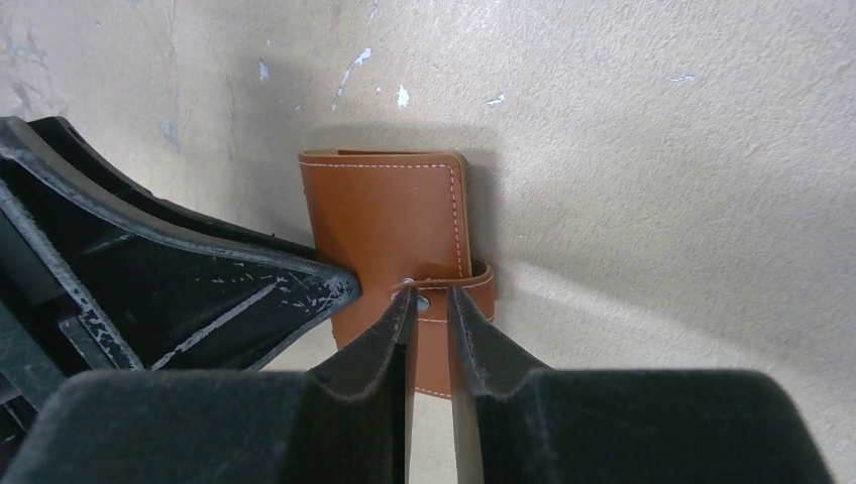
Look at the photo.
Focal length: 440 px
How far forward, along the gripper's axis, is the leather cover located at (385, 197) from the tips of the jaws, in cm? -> 3.2cm from the fingertips.
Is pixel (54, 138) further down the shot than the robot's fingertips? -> No.
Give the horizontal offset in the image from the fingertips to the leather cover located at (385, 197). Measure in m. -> Just about 0.017m to the left.
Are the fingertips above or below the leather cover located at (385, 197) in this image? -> The fingertips appear below the leather cover located at (385, 197) in the image.
